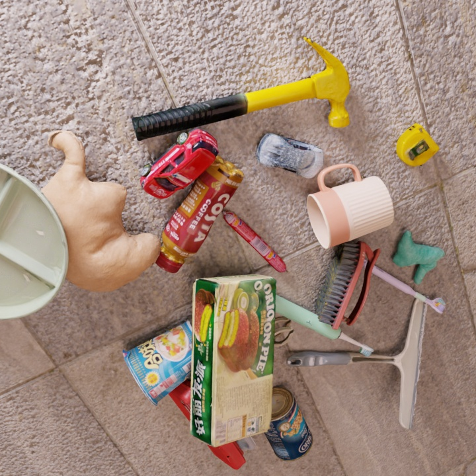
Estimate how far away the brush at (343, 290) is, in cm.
97.1
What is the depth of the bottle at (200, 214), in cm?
85.2
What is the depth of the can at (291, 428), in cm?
105.8
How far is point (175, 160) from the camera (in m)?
0.784
